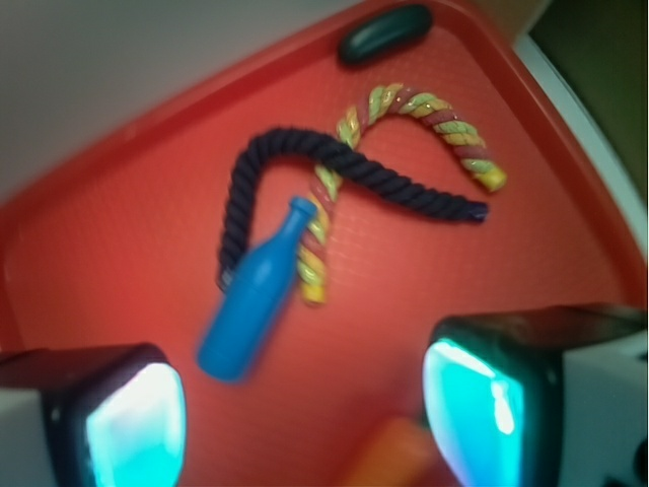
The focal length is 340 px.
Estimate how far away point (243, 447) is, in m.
0.19
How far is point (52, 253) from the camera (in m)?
0.21
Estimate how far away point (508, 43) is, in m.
0.21
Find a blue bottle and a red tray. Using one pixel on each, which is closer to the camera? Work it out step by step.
Blue bottle: at (265, 276), depth ~ 17.6 cm
Red tray: at (109, 240), depth ~ 21.2 cm
Compare the depths: 17.6 < 21.2
Closer to the camera: blue bottle
